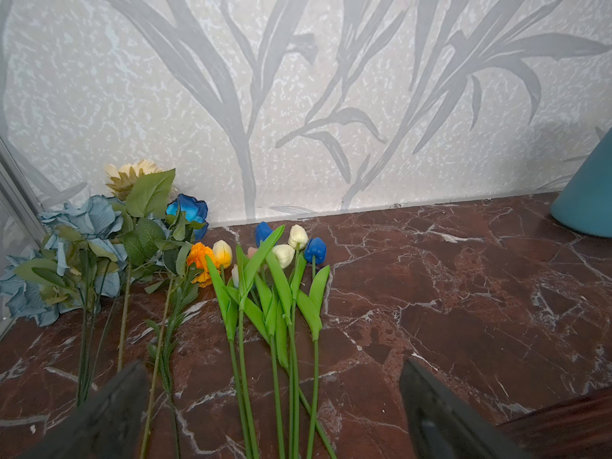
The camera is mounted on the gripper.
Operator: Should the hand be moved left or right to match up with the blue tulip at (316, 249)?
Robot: Pretty sure it's right.
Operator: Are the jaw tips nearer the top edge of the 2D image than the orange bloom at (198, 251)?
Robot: No.
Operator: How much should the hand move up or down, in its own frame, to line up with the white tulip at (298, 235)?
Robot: Shift 11.1 centimeters down.
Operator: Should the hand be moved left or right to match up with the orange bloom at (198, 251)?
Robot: Pretty sure it's left.
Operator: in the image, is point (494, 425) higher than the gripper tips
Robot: No.
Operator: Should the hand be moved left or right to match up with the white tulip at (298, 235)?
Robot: Pretty sure it's right.
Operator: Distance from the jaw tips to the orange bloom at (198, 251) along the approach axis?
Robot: 25.4 centimeters from the fingertips.
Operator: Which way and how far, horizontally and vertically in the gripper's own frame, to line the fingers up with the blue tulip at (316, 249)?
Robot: The gripper should go 7.1 centimeters right and 11.7 centimeters down.
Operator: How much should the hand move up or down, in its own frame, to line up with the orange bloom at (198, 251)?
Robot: You'd move 10.3 centimeters down.
